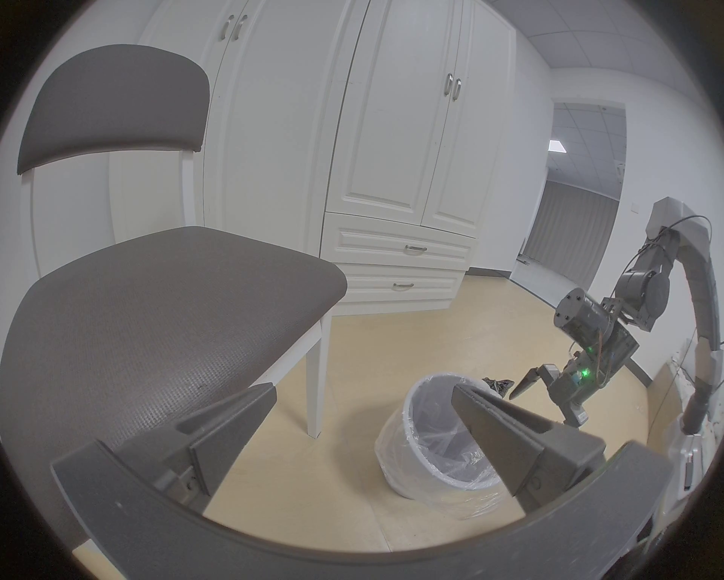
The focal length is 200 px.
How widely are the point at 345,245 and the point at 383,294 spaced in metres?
0.31

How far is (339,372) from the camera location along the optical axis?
0.61m

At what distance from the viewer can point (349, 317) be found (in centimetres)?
89.5

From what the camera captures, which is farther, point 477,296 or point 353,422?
point 477,296

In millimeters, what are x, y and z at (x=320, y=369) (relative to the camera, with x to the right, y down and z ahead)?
(-64, 122, 289)

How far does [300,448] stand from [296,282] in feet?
1.44

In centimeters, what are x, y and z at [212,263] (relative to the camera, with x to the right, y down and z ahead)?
(-15.8, -2.9, 17.6)

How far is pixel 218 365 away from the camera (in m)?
0.09

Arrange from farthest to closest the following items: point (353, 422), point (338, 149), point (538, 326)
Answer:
1. point (538, 326)
2. point (338, 149)
3. point (353, 422)

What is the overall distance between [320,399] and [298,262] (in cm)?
26.1

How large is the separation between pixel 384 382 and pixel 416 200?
0.68 metres

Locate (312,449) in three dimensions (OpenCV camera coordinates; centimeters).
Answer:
(-11.6, 37.7, 38.2)

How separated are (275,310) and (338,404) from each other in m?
0.48

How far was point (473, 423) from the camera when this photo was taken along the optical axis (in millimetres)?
67

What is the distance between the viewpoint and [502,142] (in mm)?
670

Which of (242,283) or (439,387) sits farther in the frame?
(439,387)

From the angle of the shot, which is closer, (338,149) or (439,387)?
(439,387)

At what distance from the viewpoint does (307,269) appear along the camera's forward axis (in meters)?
0.21

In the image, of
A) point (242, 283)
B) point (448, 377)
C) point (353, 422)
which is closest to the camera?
point (242, 283)

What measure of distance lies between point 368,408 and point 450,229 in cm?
80.0

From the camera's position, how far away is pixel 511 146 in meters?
1.25

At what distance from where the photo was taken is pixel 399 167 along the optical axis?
628mm

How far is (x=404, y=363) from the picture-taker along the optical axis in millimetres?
696
